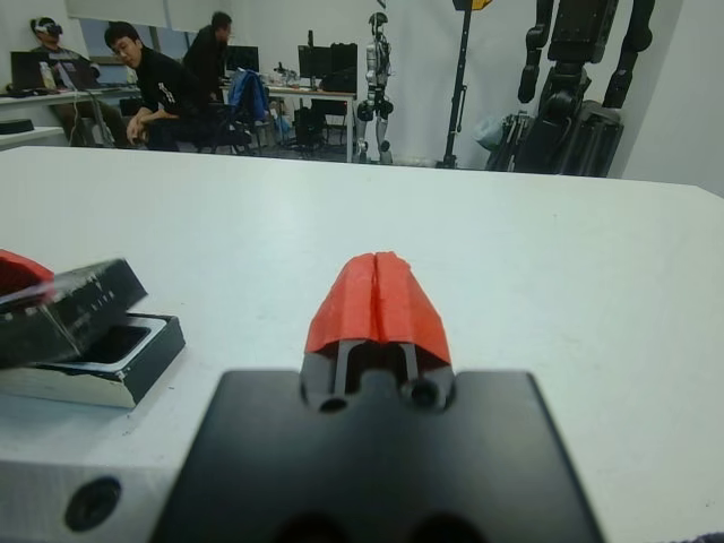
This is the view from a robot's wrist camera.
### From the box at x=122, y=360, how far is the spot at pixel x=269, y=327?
0.08 metres

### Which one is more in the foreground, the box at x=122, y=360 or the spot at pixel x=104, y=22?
the box at x=122, y=360

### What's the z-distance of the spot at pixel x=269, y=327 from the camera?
0.22 metres

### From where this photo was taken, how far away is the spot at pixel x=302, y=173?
0.57 metres

